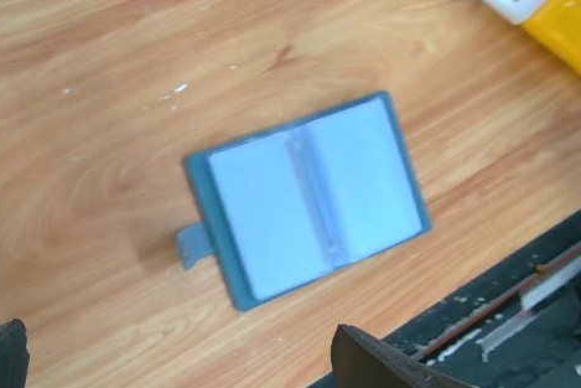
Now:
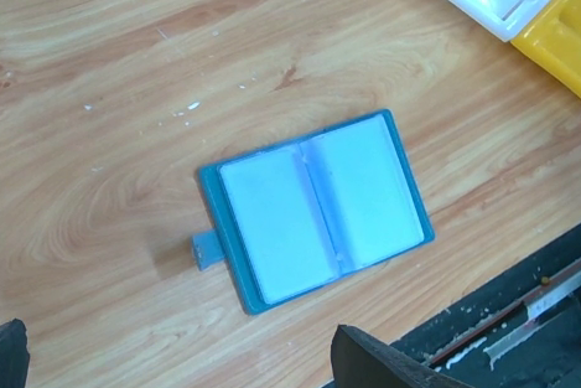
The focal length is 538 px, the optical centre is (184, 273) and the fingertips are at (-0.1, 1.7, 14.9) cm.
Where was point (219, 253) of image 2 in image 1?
[207, 247]
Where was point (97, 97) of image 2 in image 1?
[76, 79]
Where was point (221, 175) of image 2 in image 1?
[209, 164]
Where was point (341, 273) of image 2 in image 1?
[334, 266]
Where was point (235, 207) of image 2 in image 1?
[225, 199]
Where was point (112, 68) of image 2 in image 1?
[92, 47]
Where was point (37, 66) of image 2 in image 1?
[11, 45]
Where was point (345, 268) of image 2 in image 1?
[338, 261]
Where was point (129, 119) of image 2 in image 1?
[112, 103]
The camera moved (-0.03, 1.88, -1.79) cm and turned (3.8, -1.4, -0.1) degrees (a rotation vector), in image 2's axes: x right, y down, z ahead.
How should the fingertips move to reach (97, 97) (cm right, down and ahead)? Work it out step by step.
In image 1: (76, 79)
Lens distortion: small
With the camera's turn undone = (76, 79) rotated by (-3.8, 1.4, 0.1) degrees = (92, 119)
Parallax in y = 119 - 97 = 22 px
Pixels from centre = 119 - 273 = -154 px
Depth = (focal length * move down - pixels from centre * move ahead) / parallax = (538 * 1.88 - (-154) * (-1.79)) / 22 = (1011.44 - 275.66) / 22 = 735.78 / 22 = 33.4 cm
Right of the camera = (x - centre x) * depth / focal length = (97 - 184) * 33.4 / 538 = -5.4 cm
Down from the camera = (y - centre y) * depth / focal length = (97 - 273) * 33.4 / 538 = -10.9 cm
From the fingertips = (right, down, depth) - fingertips = (-5.4, -10.9, 33.4) - (-0.1, 1.7, 14.9) = (-5.3, -12.6, 18.5) cm
Would the fingertips close on that exact spot? no
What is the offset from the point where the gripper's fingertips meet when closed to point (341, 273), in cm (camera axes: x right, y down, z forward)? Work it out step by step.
In image 1: (334, 266)
Lens distortion: small
With the camera's turn undone = (334, 266) rotated by (-3.8, 1.4, 0.1) degrees = (348, 302)
Parallax in y = 302 - 273 = 29 px
Pixels from centre = 302 - 273 = 29 px
Depth = (focal length * move down - pixels from centre * move ahead) / parallax = (538 * 1.88 - 29 * (-1.79)) / 29 = (1011.44 - (-51.91)) / 29 = 1063.35 / 29 = 36.7 cm
Right of the camera = (x - centre x) * depth / focal length = (341 - 184) * 36.7 / 538 = 10.7 cm
Down from the camera = (y - centre y) * depth / focal length = (273 - 273) * 36.7 / 538 = 0.0 cm
From the fingertips = (right, down, depth) - fingertips = (10.7, 0.0, 36.7) - (-0.1, 1.7, 14.9) = (10.8, -1.7, 21.8) cm
Would the fingertips close on that exact spot? no
